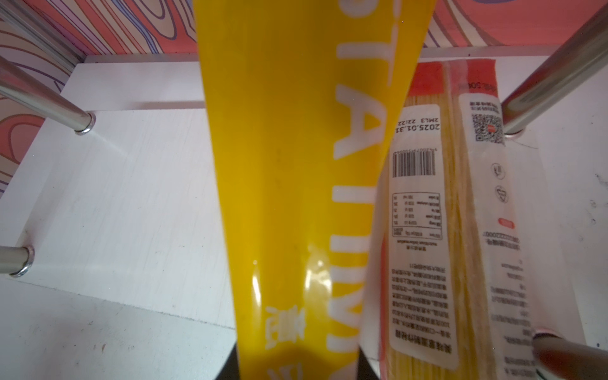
* **measured depth of the point at x=445, y=245:** 13.2 cm
* **the point at x=537, y=270 distance from viewpoint:** 14.4 cm
* **more distant: the point at x=493, y=252 or the point at x=134, y=228:** The point at x=134, y=228
* **the point at x=53, y=99 distance to camera:** 24.0 cm
* **the point at x=96, y=174 distance to camera:** 24.7 cm
* **viewer distance to the point at x=411, y=354:** 12.2 cm
